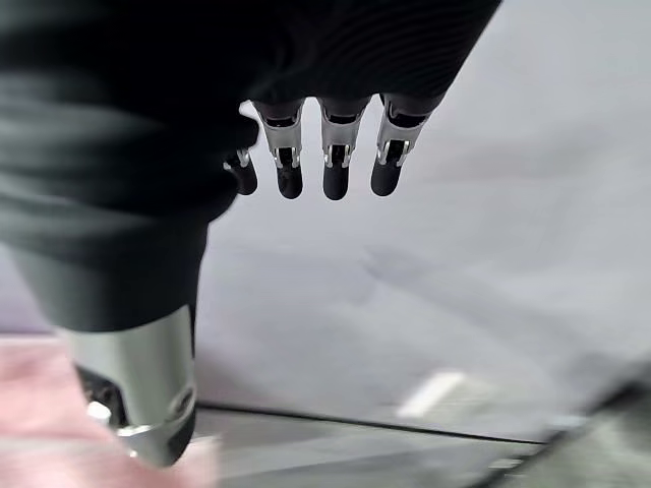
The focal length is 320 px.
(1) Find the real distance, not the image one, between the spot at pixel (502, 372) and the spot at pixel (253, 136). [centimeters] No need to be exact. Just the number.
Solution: 52
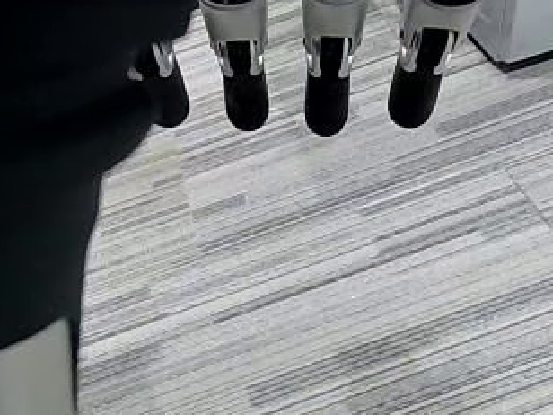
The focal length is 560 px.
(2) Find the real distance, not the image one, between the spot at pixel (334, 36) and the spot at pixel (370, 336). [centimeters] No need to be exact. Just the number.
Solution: 57
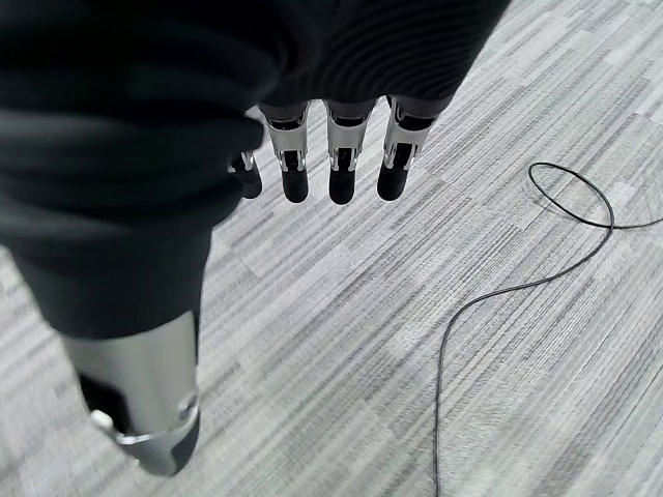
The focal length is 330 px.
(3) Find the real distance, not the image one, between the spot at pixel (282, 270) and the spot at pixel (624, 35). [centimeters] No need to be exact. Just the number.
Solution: 120
